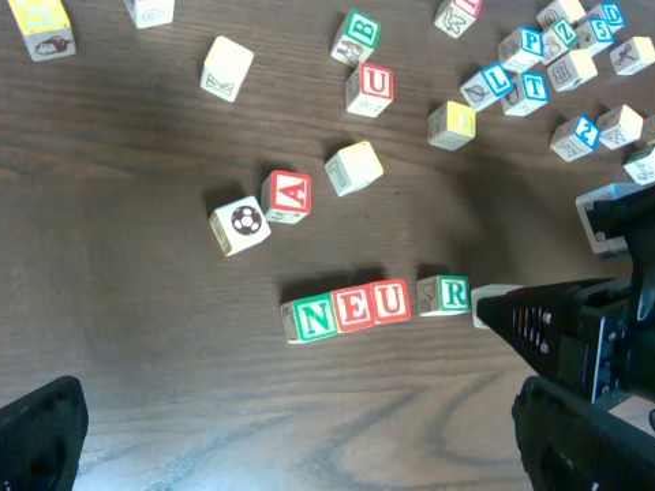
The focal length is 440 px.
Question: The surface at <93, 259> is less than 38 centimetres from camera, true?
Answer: Yes

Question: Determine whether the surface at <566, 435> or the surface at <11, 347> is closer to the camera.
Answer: The surface at <566, 435>

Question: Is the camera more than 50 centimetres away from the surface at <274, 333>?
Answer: No

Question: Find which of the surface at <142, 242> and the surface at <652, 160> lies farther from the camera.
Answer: The surface at <652, 160>

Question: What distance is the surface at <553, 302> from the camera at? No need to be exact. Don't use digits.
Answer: Twenty-nine centimetres

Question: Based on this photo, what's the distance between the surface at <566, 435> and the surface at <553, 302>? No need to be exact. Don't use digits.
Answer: Twenty-three centimetres

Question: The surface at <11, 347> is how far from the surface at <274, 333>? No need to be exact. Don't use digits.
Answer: Seventeen centimetres

